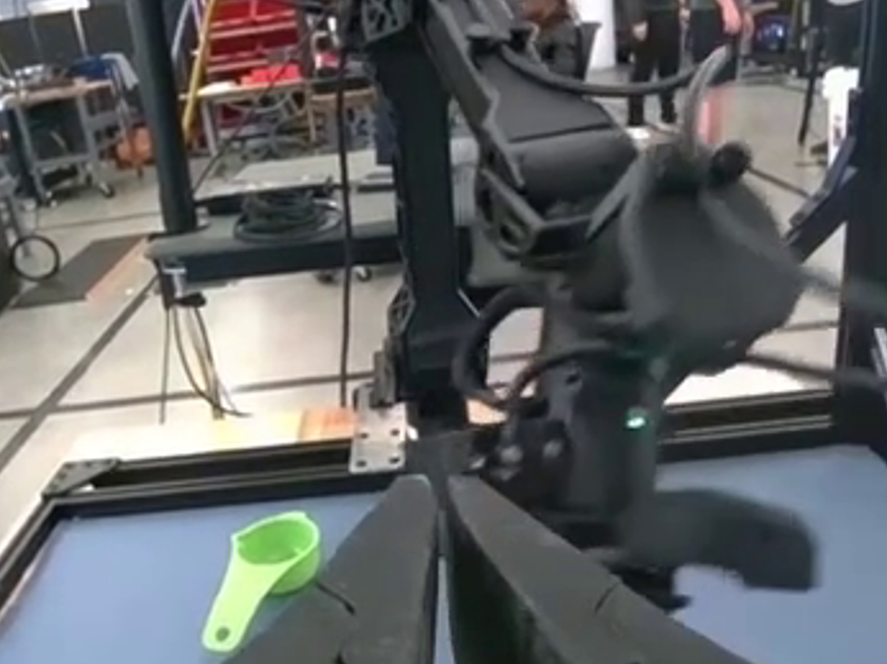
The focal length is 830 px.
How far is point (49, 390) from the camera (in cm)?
339.9
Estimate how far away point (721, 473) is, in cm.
70.0
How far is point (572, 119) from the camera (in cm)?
40.5
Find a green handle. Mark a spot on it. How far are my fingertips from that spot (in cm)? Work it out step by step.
Where the fingertips would meet: pixel (440, 512), depth ~ 11.0 cm
Green handle: pixel (249, 578), depth ~ 60.7 cm
Ahead = object depth - fingertip depth = 60.7 - 11.0 = 49.7 cm
Right of the fingertips ~ -9.3 cm
Down from the fingertips ~ 13.5 cm
Straight-line distance = sqrt(ahead**2 + right**2 + down**2) = sqrt(49.7**2 + (-9.3)**2 + 13.5**2) = 52.3 cm
